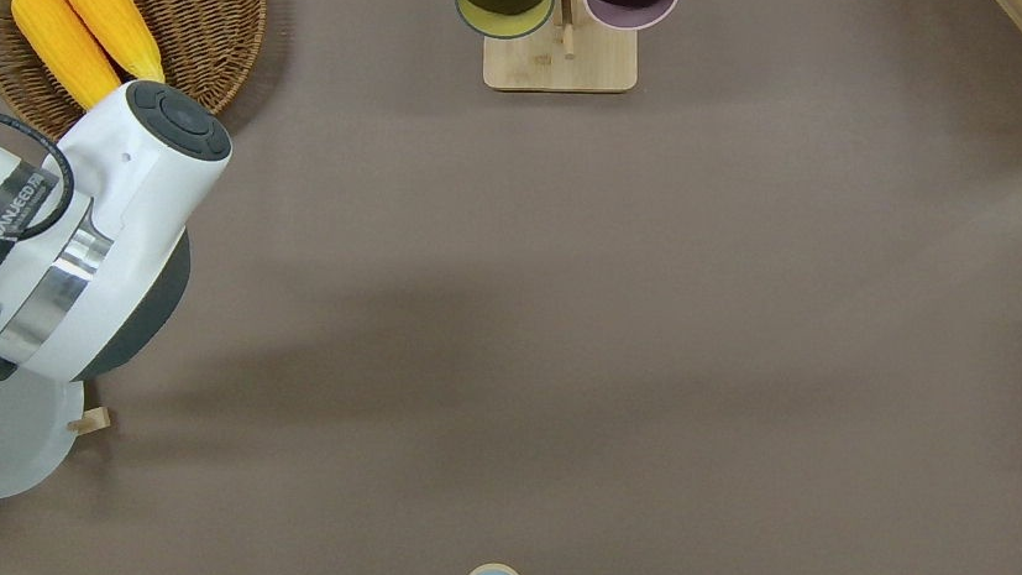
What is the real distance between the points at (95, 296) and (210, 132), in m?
0.120
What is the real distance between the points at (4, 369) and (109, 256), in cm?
33.3
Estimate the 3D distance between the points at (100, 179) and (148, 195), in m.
0.033
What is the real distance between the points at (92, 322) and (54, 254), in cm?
4.0
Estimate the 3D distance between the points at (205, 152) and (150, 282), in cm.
8.4
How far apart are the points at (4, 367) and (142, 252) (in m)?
0.330
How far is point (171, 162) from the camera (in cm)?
49.6
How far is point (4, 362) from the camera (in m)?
0.690
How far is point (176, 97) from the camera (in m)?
0.529
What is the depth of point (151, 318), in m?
0.479
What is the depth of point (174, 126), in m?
0.505
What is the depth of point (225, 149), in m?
0.533
